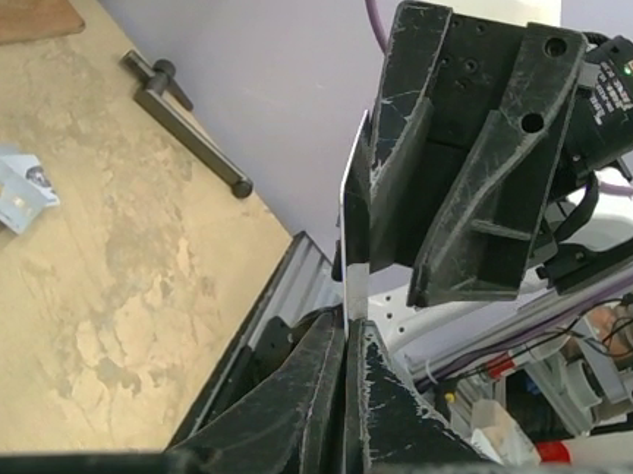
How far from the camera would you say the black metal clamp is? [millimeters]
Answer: 805 mm.
